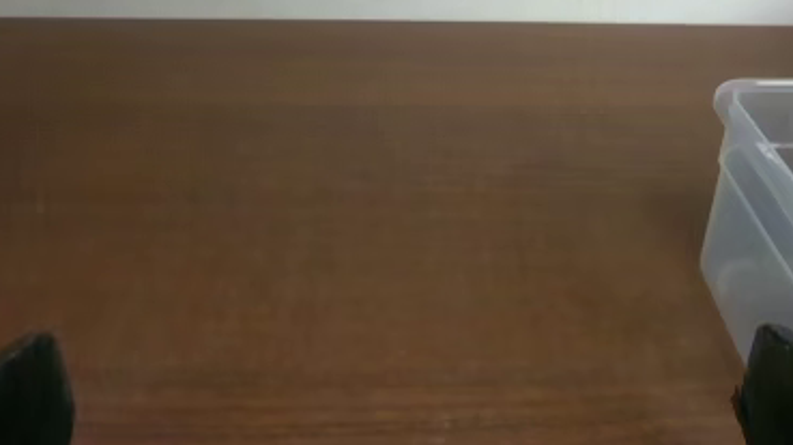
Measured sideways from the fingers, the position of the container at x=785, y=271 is 13.7 centimetres right.
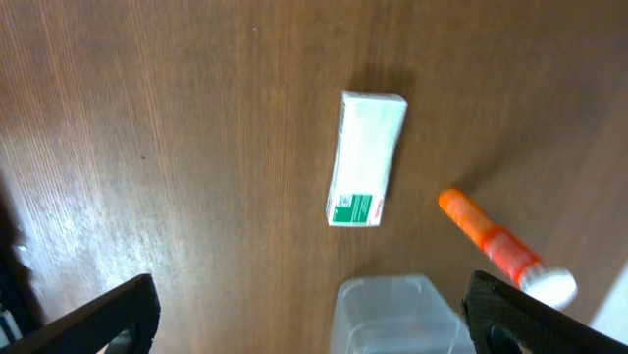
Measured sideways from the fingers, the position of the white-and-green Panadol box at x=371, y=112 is 4.6 centimetres right.
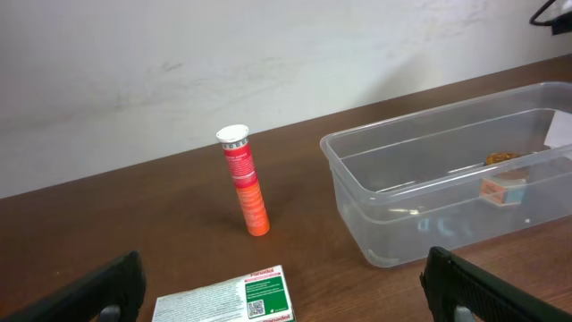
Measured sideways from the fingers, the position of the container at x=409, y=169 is 16.3 centimetres right.
